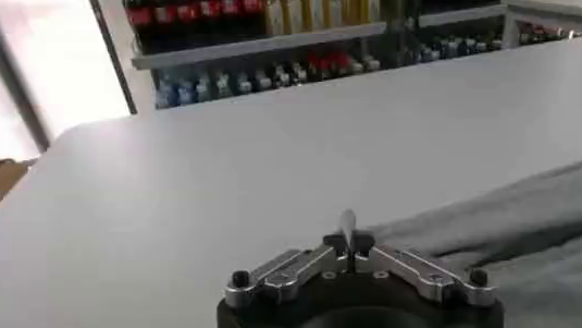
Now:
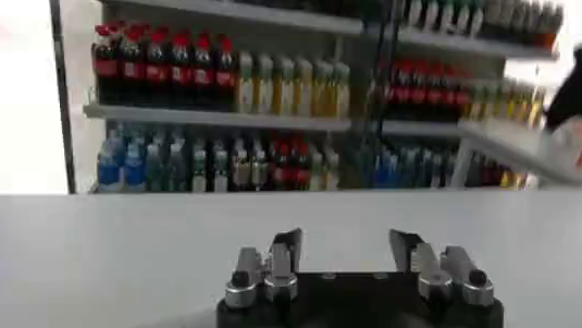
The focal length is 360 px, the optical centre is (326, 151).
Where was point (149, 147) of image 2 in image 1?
[197, 88]
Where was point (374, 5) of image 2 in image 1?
out of view
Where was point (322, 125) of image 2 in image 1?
[357, 33]
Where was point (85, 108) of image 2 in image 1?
[133, 61]
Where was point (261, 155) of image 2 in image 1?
[303, 75]
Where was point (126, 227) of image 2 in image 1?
[210, 122]
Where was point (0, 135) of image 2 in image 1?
[67, 110]
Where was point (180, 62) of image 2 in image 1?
out of view
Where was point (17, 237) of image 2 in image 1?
[127, 142]
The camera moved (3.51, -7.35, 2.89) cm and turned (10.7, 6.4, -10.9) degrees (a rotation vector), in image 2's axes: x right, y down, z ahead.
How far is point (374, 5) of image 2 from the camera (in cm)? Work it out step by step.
Same point in image 1: out of view, so can't triangulate
Estimated depth ≈ 124.3 cm
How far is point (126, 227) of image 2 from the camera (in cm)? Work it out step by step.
Same point in image 1: (210, 122)
Lens distortion: small
With the camera's turn undone = (210, 122) rotated by (-10.7, -6.4, 10.9) degrees = (166, 163)
Disparity in y = 163 - 227 = -64 px
Pixels from centre = 163 - 151 = 12 px
Depth = (focal length · move down - pixels from centre · move ahead) / disparity = (360 · (-7.35) - 12 · 2.89) / (-64) = (-2646 - 34.68) / (-64) = -2680.68 / (-64) = 41.9 cm
